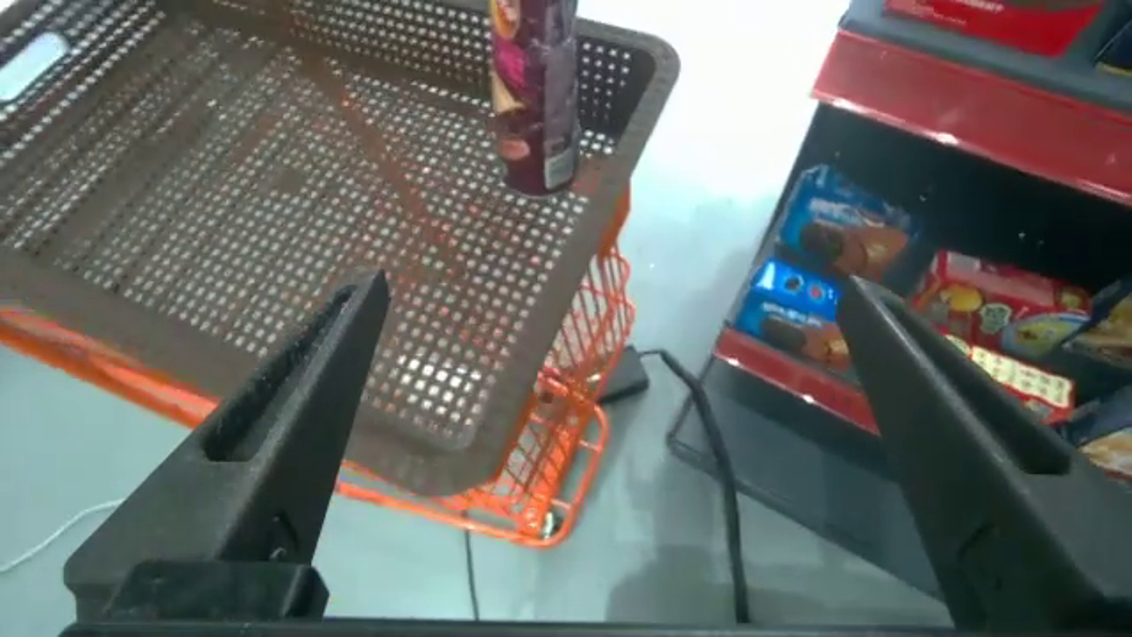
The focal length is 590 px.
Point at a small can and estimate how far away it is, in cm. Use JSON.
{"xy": [533, 76], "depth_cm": 35.1}
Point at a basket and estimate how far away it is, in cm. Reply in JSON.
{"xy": [250, 156], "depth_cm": 48.8}
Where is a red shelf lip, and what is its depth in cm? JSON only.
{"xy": [1032, 130], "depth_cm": 33.5}
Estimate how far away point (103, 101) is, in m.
0.516
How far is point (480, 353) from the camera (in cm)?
40.1
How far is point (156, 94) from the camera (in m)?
0.520
